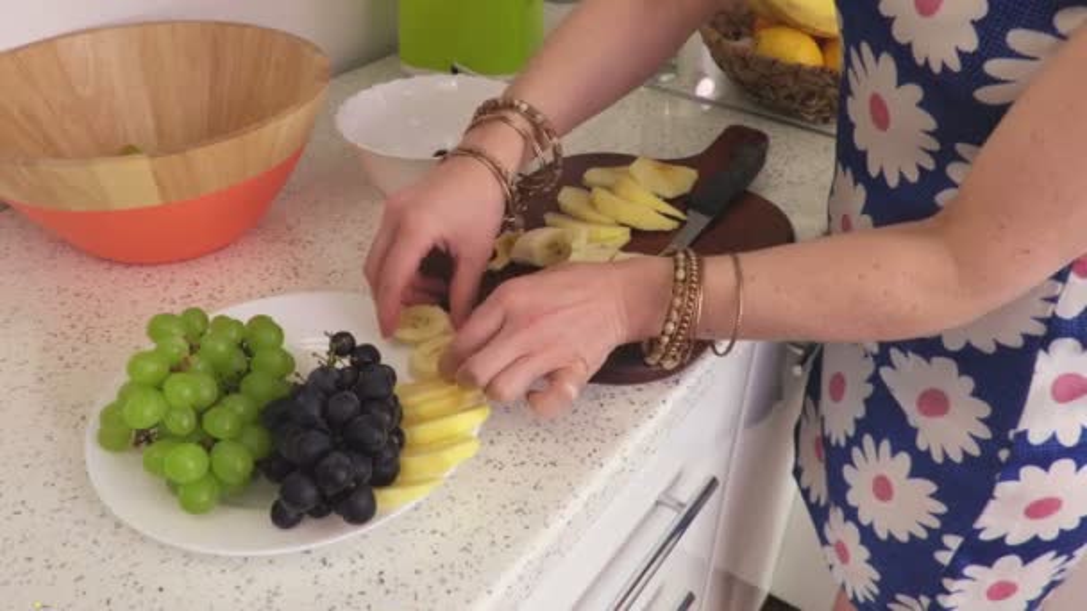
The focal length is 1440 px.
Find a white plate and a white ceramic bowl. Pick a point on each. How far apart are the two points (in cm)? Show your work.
White plate: pixel (252, 508), depth ≈ 93.7 cm
White ceramic bowl: pixel (410, 124), depth ≈ 135.8 cm
Gap in the image plane ≈ 31.0 cm
Depth gap = 135.8 - 93.7 = 42.1 cm
Total distance = √(gap in the image plane² + depth gap²) = √(31.0² + 42.1²) = 52.3 cm
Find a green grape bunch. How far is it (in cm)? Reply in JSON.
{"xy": [199, 402], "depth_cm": 93.0}
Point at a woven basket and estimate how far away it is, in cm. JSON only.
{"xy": [771, 72], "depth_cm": 139.9}
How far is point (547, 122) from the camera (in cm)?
113.0
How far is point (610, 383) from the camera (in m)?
1.055
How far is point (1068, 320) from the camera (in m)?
0.997
